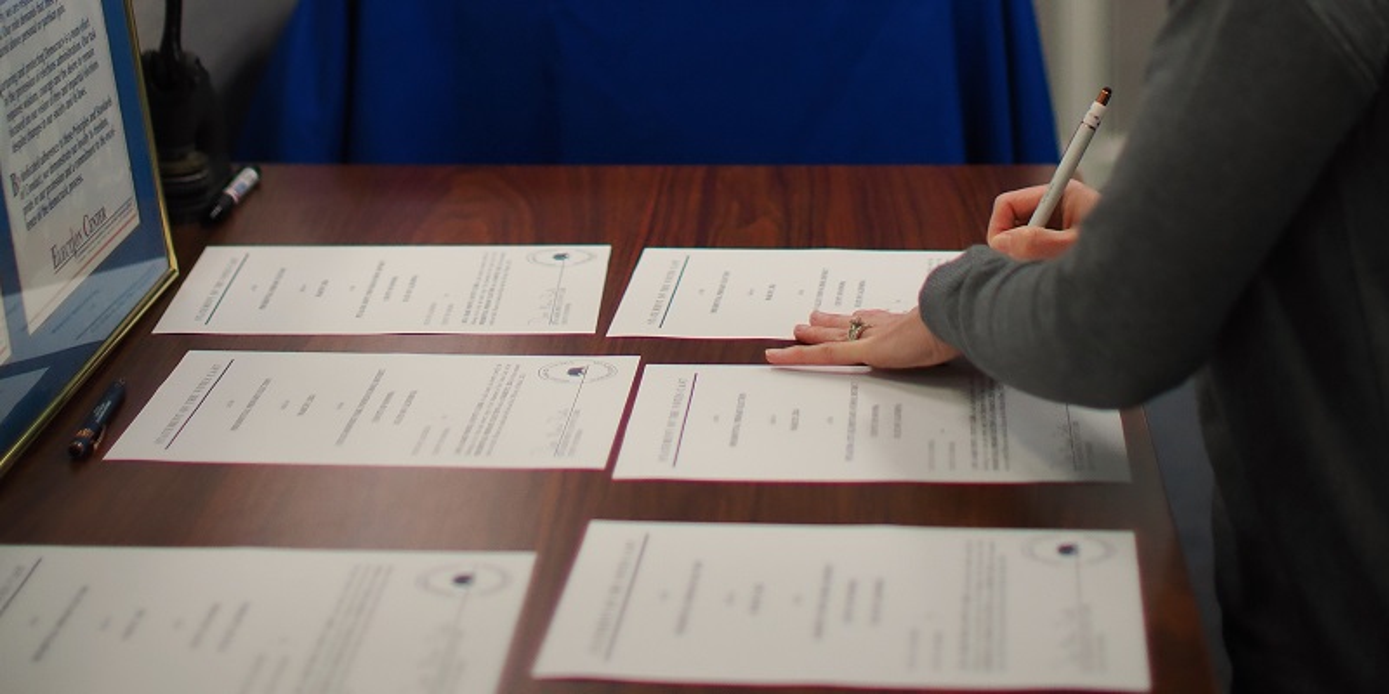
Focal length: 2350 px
The depth of the cream colored paper seen at (388,408) is 130.0 cm.
The depth of the white pen seen at (1070,160) is 135.1 cm.
The depth of the spot at pixel (587,420) is 127.0 cm.
The depth of the spot at pixel (1153,281) is 108.5 cm.
The depth of the spot at pixel (1087,573) is 112.5 cm.
